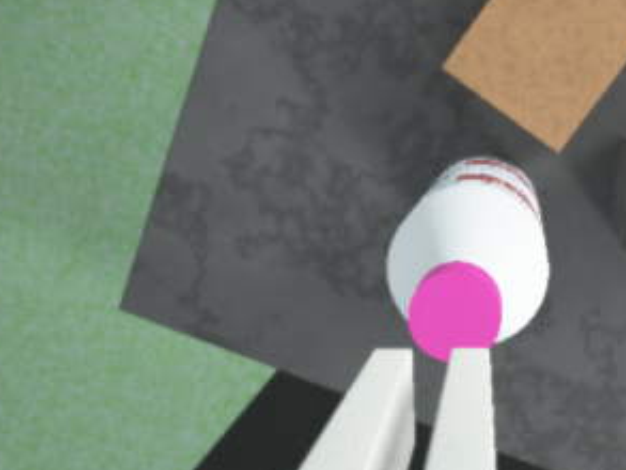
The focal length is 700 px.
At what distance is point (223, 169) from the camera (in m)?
0.430

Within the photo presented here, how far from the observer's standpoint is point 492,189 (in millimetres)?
278

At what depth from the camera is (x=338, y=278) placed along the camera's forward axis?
42.5cm

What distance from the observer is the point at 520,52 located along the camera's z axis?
33.4cm

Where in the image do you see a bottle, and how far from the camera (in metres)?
[473, 240], 0.244 metres
